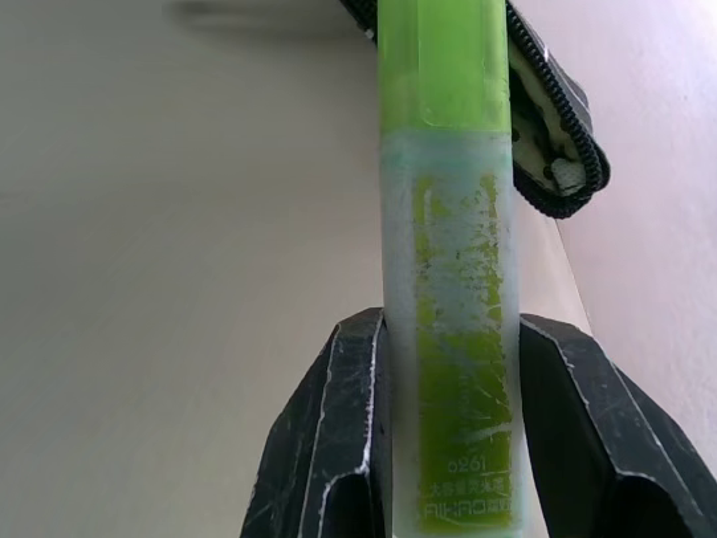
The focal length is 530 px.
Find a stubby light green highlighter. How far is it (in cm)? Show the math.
Pixel: (447, 167)
Edge pixels: (384, 267), (514, 262)
Span in pixels = sqrt((514 - 384)**2 + (267 - 262)**2) = 130 px
Actual span ~ 2.2 cm
Distance from the camera = focal length * actual span / span in pixels = 530 * 2.2 / 130 = 9.0 cm
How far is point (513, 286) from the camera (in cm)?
9.0
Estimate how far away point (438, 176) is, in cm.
8.9
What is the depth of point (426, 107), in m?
0.089
